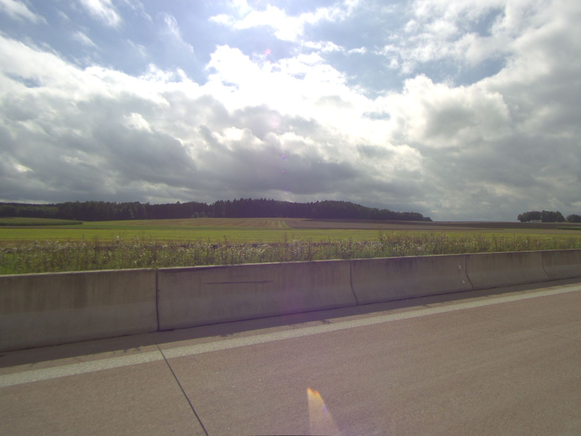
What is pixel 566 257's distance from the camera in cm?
1113

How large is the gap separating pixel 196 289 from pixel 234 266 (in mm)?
683

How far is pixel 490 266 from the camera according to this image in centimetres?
906

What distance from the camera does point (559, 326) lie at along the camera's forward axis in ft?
17.2

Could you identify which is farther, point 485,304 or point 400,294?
point 400,294

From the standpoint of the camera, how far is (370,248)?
7414 millimetres

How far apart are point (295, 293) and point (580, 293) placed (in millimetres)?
6420

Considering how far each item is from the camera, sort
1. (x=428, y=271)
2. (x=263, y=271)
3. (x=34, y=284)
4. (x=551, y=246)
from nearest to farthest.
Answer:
(x=34, y=284)
(x=263, y=271)
(x=428, y=271)
(x=551, y=246)

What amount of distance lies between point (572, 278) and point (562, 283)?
4.58ft

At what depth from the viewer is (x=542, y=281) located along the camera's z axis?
9.23 m

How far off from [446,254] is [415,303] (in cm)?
225

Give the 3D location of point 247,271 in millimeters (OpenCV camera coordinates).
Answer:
(-696, 823, 5770)

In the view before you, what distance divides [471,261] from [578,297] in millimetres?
2128

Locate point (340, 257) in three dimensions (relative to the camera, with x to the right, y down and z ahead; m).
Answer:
(0.95, 0.71, 6.73)

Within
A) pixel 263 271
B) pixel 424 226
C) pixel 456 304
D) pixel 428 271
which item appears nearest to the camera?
pixel 263 271

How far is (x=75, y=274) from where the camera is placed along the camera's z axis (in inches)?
180

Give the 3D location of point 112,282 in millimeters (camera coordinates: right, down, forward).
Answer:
(-2378, 823, 4787)

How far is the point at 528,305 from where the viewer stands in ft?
21.4

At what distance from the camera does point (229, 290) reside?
554 centimetres

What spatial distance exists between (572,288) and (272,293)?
738cm

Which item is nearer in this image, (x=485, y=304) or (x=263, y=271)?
(x=263, y=271)

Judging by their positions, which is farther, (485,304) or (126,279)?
(485,304)

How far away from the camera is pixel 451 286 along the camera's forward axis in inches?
317
